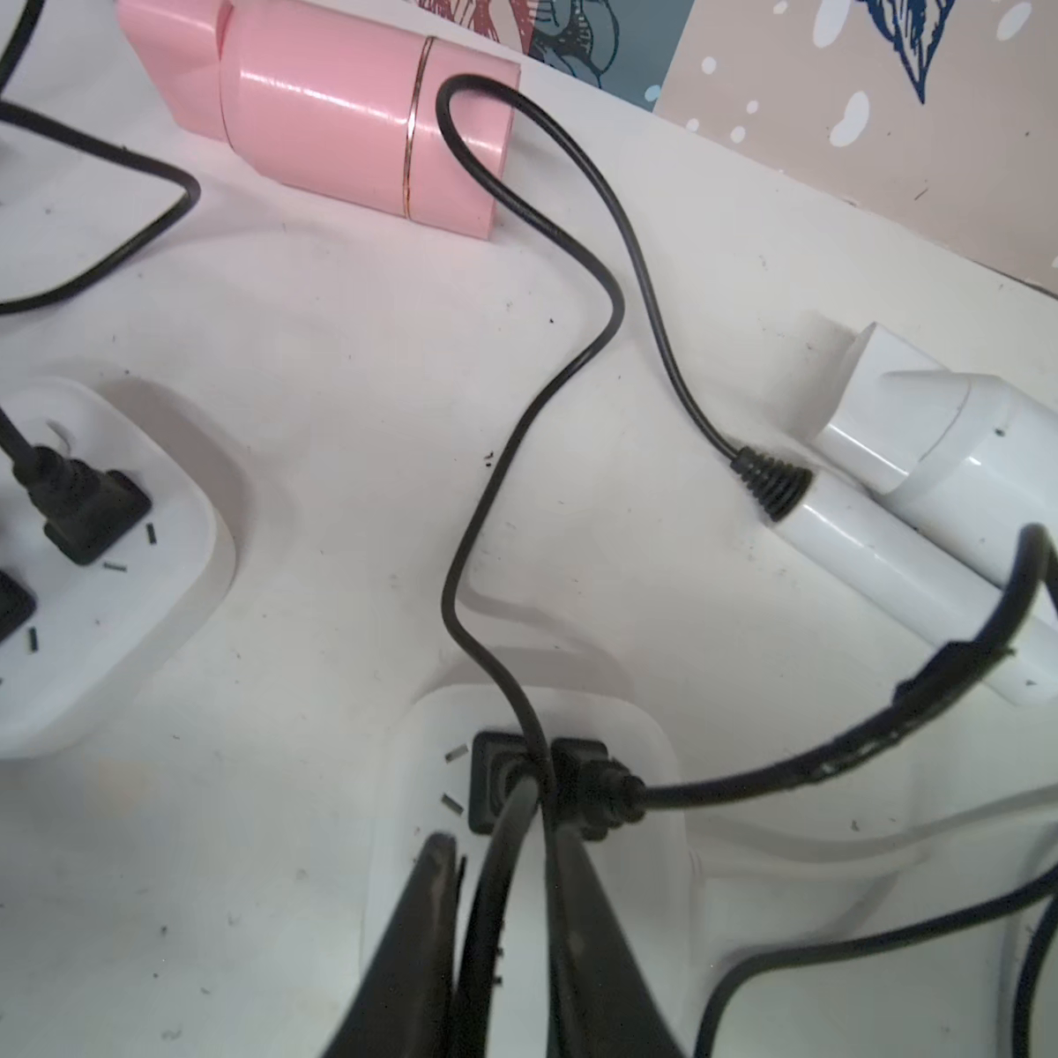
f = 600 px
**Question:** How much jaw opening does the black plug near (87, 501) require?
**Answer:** 2.3 centimetres

